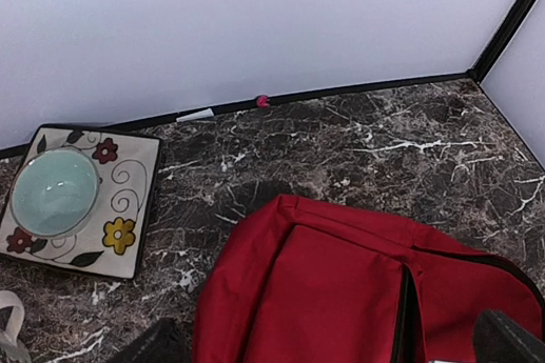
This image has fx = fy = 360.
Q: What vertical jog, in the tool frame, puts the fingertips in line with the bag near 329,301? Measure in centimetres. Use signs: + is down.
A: 22.0
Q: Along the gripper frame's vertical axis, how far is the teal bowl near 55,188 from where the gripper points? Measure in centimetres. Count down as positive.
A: 10.5
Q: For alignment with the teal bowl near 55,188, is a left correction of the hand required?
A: Yep.
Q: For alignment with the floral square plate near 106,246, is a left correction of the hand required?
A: Yep.
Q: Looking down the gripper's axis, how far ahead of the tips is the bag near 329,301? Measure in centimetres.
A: 21.1
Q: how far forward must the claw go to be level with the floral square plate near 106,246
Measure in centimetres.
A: 22.6
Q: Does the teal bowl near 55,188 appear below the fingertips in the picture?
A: Nope.
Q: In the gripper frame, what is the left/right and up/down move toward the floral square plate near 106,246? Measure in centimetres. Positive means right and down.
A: (-26.4, 17.2)
